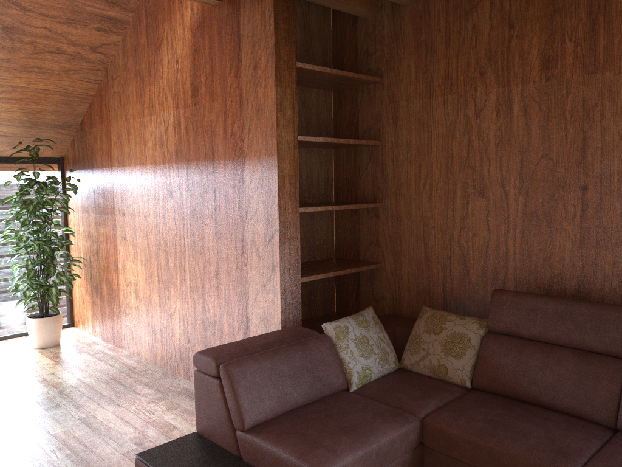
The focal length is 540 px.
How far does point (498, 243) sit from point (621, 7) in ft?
3.92

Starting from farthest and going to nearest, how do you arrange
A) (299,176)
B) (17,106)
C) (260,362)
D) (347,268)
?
(17,106), (299,176), (347,268), (260,362)

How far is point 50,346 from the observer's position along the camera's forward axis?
437 centimetres

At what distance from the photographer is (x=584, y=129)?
2470mm

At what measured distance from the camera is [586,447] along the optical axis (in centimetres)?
198

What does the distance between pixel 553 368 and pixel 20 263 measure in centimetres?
394

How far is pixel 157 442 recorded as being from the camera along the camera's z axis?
2.72 metres

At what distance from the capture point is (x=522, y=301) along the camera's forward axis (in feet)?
8.27

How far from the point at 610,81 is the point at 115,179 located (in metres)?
3.34

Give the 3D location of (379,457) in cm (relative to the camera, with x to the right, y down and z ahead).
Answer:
(23, 85, 208)

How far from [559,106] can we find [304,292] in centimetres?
185

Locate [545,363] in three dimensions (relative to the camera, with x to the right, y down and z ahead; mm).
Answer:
(987, 555, 2359)

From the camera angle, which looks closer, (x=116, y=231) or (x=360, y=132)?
(x=360, y=132)

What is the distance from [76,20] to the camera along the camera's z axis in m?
3.56

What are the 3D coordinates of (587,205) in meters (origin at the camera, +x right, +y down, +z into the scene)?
(1.23, -0.14, 2.49)

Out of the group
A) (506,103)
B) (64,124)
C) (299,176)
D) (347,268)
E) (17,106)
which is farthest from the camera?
(64,124)

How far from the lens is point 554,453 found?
6.36 ft

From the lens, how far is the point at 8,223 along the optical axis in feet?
13.8

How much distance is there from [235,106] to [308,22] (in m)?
0.86

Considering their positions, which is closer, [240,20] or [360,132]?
[240,20]

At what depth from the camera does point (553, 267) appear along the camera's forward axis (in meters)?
2.62

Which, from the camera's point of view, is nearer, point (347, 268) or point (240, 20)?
point (240, 20)

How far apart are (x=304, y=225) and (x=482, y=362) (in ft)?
4.69
